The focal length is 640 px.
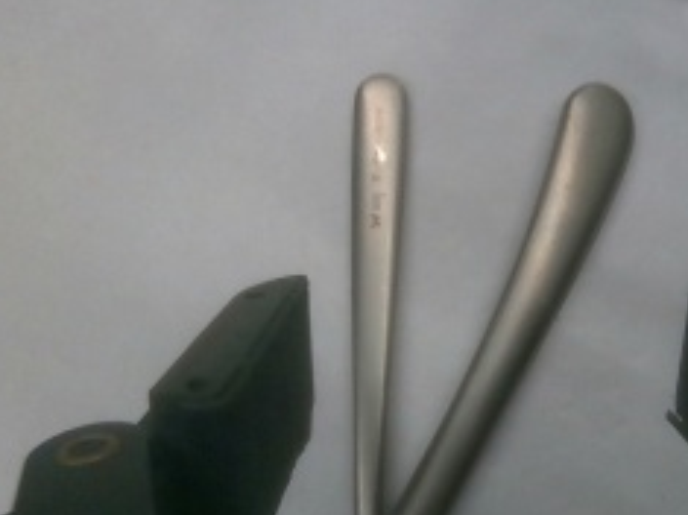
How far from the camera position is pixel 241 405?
0.07 metres

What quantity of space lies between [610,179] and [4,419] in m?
0.16

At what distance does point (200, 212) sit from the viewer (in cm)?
16.5

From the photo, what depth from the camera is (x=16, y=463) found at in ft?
0.55

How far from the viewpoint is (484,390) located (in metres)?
0.14

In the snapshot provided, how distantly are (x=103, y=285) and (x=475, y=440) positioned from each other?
9.9 centimetres

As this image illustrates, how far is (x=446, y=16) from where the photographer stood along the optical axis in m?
0.16

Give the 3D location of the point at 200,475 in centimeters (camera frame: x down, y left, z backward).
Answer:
(2.3, 1.5, -6.8)

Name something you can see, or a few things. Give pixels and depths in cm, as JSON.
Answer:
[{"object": "straight handle", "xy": [379, 276], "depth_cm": 15.1}, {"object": "curved handle", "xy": [537, 288], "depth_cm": 14.0}]

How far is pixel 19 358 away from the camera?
0.17 m

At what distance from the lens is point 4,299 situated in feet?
0.57

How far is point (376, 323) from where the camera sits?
0.15m

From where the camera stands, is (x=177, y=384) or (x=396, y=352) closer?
(x=177, y=384)

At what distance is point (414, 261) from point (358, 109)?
4.0 centimetres

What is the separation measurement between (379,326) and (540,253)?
41 mm

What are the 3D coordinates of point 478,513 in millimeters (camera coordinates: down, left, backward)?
(58, -30, -138)

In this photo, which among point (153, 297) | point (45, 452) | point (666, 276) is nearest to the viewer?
point (45, 452)

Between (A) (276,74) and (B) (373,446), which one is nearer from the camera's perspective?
(B) (373,446)
